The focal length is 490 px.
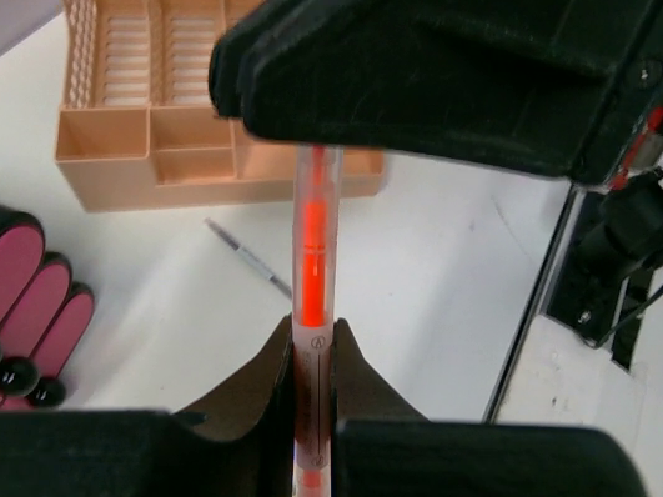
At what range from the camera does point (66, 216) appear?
0.516 m

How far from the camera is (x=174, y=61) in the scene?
640mm

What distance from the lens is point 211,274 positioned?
50.7 cm

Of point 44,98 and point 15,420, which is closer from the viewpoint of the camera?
point 15,420

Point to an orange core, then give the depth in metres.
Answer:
[314,234], 0.107 metres

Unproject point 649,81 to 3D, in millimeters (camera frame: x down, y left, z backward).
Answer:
(-35, -67, -103)

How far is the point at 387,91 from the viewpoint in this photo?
0.091 metres

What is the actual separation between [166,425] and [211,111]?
501 millimetres

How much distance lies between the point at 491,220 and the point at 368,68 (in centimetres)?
53.4

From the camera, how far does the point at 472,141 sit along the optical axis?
10.6cm

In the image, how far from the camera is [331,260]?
0.111 m

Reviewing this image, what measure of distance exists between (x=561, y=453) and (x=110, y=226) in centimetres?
54.7

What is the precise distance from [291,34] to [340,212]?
485 millimetres

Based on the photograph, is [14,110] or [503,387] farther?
[14,110]

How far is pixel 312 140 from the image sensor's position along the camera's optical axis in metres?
0.088

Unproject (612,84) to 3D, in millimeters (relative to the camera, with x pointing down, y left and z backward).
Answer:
(-36, -61, -106)

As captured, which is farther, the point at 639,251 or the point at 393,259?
the point at 393,259

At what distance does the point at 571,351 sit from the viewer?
1.685 ft
